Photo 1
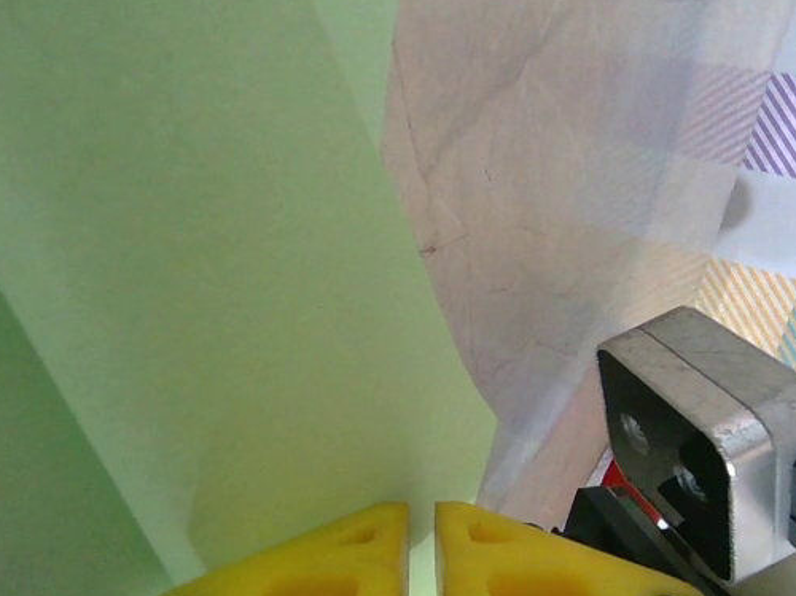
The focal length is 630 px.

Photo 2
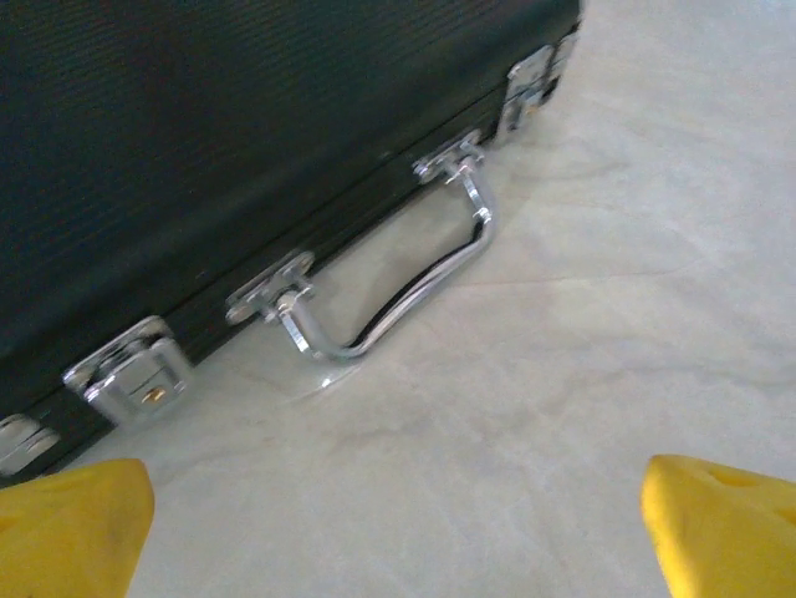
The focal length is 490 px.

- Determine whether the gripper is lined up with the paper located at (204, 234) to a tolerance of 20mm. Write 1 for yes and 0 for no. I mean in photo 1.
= 0
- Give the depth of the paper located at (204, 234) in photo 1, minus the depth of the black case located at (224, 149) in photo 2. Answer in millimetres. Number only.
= -70
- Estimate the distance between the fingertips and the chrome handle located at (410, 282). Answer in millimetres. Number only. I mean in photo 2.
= 109
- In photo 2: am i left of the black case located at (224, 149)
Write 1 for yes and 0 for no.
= 0
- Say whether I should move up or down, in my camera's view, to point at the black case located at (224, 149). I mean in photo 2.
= up
